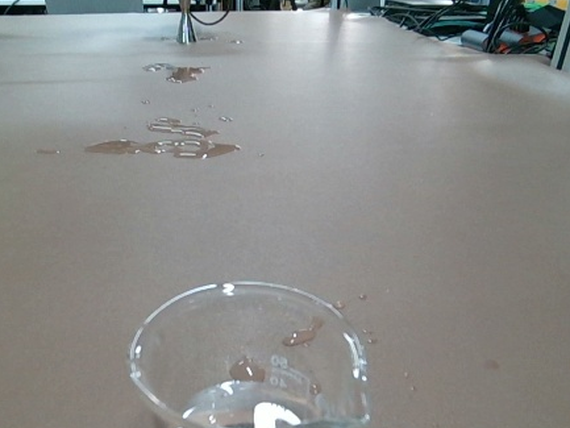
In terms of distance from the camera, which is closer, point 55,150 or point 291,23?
point 55,150

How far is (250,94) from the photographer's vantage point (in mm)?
610

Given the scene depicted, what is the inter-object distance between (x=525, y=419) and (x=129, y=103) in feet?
1.64

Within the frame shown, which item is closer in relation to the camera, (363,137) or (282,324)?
(282,324)

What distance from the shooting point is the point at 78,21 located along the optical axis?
132.1 cm

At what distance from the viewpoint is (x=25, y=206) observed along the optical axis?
12.29 inches

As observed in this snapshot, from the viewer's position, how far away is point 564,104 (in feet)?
1.94

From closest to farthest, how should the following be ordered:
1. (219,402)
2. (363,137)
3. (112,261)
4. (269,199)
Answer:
(219,402), (112,261), (269,199), (363,137)

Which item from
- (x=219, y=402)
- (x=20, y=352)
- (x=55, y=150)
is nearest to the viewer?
(x=219, y=402)

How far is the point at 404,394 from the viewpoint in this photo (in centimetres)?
18.3

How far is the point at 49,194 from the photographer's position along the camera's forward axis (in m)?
0.33

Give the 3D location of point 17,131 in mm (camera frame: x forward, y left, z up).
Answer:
(458, 246, 77)

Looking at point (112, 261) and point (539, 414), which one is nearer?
point (539, 414)

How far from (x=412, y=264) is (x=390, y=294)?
0.105ft

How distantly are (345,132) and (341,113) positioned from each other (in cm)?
6.5

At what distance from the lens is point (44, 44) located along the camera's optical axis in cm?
95.5

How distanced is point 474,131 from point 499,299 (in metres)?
0.28

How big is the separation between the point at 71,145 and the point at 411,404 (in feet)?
1.16

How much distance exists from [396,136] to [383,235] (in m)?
0.20

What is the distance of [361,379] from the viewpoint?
0.19 metres

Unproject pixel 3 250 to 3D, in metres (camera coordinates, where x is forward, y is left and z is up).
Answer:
(0.262, 0.151, -0.020)

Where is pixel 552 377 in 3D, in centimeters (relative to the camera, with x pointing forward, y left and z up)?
(19.5, -10.1, -6.2)

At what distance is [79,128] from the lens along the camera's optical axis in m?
0.47
